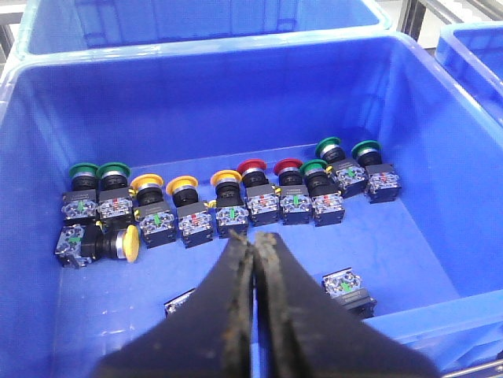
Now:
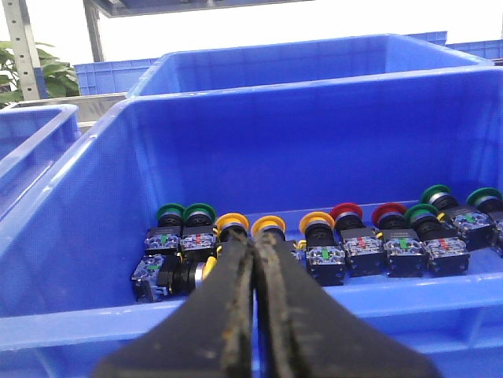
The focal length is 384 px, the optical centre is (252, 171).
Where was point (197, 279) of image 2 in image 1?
[119, 248]
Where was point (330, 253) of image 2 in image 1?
[236, 212]
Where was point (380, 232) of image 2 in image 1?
[279, 188]
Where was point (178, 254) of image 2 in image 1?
[98, 223]
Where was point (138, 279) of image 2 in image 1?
[62, 253]
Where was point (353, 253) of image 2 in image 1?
[255, 211]
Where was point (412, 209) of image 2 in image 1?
[307, 164]
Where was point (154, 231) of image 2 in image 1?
[69, 197]
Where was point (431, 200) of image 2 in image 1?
[323, 152]
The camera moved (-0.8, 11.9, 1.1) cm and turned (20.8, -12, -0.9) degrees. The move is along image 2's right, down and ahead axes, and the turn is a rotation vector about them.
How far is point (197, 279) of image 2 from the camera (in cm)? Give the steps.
Match in image 1: (119, 248)
Lens distortion: small
Without the rotation = (119, 248) rotated by (-20.8, 12, 0.9) degrees = (189, 402)
Disparity in y = 402 - 279 = 123 px
Pixels from centre = 402 - 171 = 231 px
Depth = (focal length × move down - pixels from centre × move ahead) / disparity = (384 × 11.9 - 231 × 1.1) / 123 = (4569.6 - 254.1) / 123 = 4315.5 / 123 = 35.1 cm
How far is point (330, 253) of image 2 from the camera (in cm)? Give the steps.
Match in image 1: (236, 212)
Lens distortion: small
Without the rotation = (236, 212) rotated by (-20.8, 12, 0.9) degrees = (319, 368)
Disparity in y = 368 - 253 = 115 px
Pixels from centre = 368 - 171 = 197 px
Depth = (focal length × move down - pixels from centre × move ahead) / disparity = (384 × 11.9 - 197 × 1.1) / 115 = (4569.6 - 216.7) / 115 = 4352.9 / 115 = 37.9 cm
